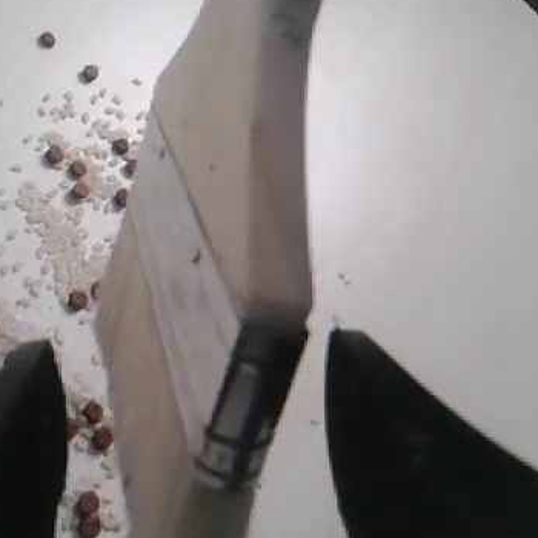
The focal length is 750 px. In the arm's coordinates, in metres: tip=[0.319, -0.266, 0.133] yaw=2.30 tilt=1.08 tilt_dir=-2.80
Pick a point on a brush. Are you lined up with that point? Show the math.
Brush: at (206, 285)
Spot straight below the gripper: (195, 390)
Offset right in the image ≈ -0.006 m
Offset up in the image ≈ 0.012 m
Image right, in the arm's axes = (cos(yaw), sin(yaw)) = (cos(2.30), sin(2.30)) = (-0.666, 0.746)
Image up, in the arm's axes = (-sin(yaw), cos(yaw)) = (-0.746, -0.666)
Move = offset right × image right + offset up × image up = -0.006 × (-0.666, 0.746) + 0.012 × (-0.746, -0.666) = (-0.005, -0.012) m
New position = tip + move = (0.319, -0.266) + (-0.005, -0.012) = (0.314, -0.278) m
Length of the move = √((-0.005)² + (-0.012)²) = 0.013 m
Lined up (within 0.02 m)? 0.013 < 0.02, so yes
